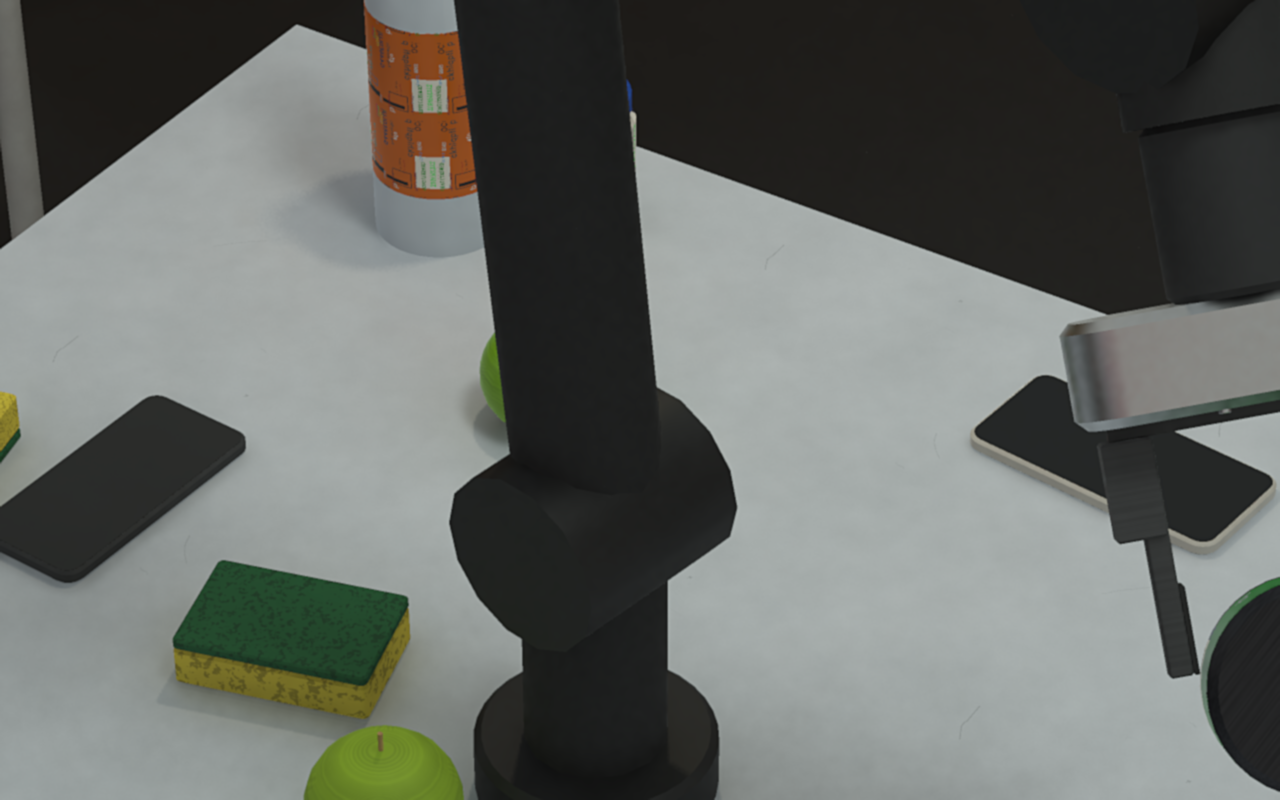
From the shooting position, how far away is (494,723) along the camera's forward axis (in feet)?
6.397

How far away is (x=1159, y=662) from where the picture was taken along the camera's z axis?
203.7 centimetres

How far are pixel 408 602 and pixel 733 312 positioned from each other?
327mm

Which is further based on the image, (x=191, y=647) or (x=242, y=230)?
(x=242, y=230)

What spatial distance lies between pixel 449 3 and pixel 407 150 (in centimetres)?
10.1

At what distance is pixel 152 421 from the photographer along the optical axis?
2.181 m

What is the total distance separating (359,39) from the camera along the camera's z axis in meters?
3.642

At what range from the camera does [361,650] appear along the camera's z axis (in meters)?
2.002

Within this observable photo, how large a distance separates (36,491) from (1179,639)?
77.4cm

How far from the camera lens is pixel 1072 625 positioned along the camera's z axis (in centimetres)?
205.9

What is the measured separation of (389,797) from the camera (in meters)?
1.870

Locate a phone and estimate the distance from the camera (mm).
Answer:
(115, 487), 2136 mm

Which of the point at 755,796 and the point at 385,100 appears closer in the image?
the point at 755,796

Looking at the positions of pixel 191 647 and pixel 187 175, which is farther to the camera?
pixel 187 175

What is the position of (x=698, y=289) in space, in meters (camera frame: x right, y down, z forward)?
(0.033, -0.062, 2.289)

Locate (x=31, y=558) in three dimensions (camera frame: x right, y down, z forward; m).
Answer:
(-0.313, 0.081, 2.092)

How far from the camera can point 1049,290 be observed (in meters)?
3.337
